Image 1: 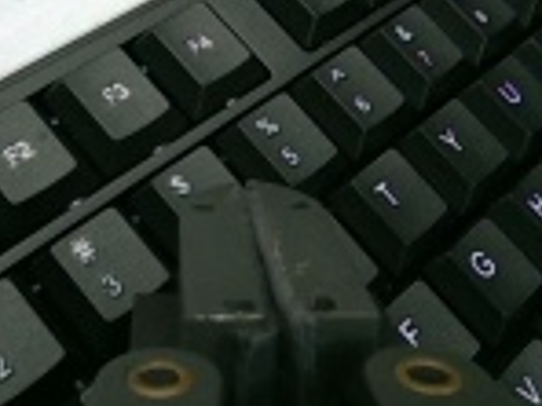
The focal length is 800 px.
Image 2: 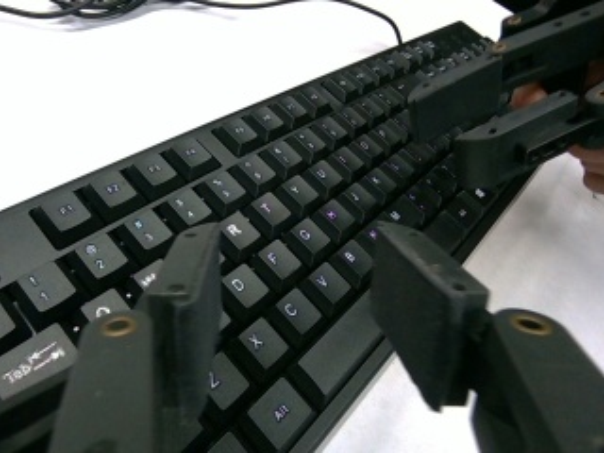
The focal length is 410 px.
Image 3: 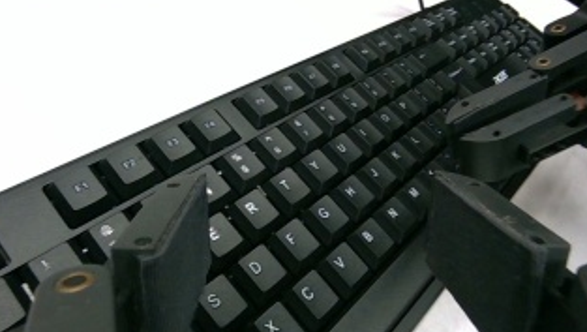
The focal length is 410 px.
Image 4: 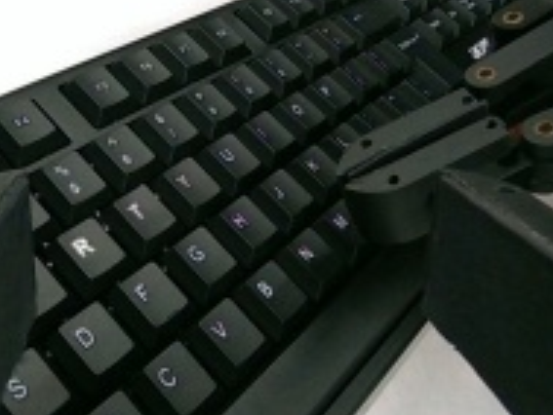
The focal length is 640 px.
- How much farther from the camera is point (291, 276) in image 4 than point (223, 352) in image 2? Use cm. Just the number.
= 5.1
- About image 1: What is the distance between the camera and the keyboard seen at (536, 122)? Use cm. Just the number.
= 15.5
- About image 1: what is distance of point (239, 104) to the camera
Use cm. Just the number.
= 13.7
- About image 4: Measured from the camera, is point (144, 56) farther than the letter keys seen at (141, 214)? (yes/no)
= yes
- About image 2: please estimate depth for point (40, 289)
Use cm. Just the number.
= 12.0
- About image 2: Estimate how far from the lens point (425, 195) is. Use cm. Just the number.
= 21.4
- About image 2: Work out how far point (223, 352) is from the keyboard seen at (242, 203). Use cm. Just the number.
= 6.4
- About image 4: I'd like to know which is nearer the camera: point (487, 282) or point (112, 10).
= point (487, 282)
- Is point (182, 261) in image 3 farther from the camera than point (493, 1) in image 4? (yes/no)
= no
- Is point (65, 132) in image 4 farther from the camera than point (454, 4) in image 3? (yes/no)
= no
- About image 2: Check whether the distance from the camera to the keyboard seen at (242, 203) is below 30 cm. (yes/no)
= yes
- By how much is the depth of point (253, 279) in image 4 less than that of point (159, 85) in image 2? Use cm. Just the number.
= 5.2
